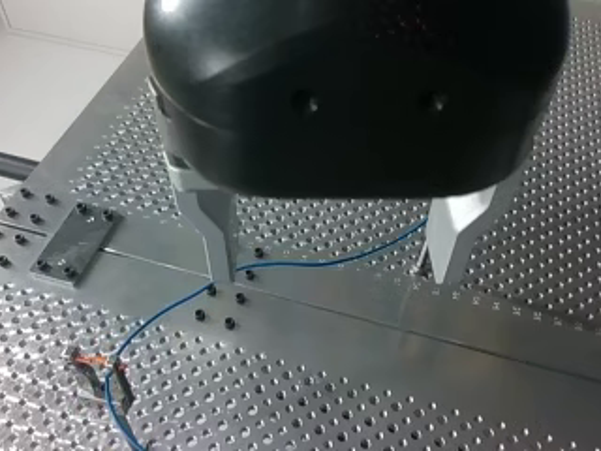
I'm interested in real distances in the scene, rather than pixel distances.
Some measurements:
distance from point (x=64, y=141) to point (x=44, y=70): 142.5 cm
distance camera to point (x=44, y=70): 193.1 cm
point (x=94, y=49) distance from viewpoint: 200.9 cm
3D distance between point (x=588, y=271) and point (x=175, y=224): 44.4 cm
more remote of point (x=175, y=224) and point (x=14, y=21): point (x=14, y=21)
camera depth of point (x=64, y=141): 69.6 cm
